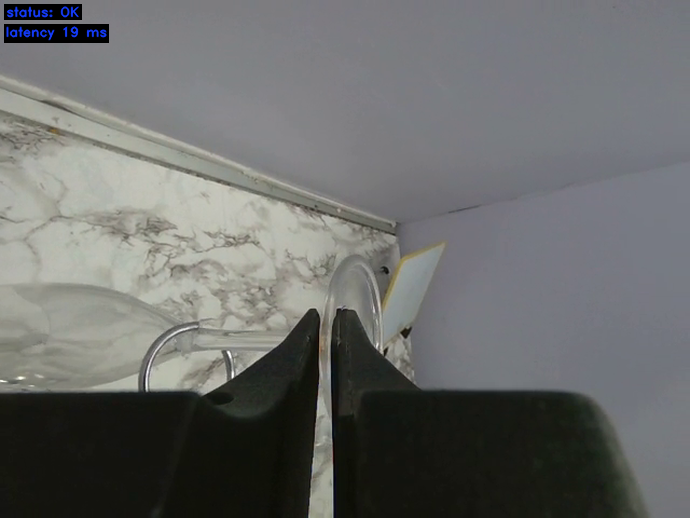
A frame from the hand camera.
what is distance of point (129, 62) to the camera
approximately 0.369 meters
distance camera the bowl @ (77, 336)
approximately 0.369 meters
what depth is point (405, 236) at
approximately 1.118 meters
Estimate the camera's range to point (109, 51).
approximately 0.352 meters
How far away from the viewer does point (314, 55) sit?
approximately 0.388 meters
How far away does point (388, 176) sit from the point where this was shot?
approximately 0.744 meters
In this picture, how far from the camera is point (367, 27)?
approximately 0.357 meters
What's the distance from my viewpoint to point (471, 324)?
approximately 1.020 meters
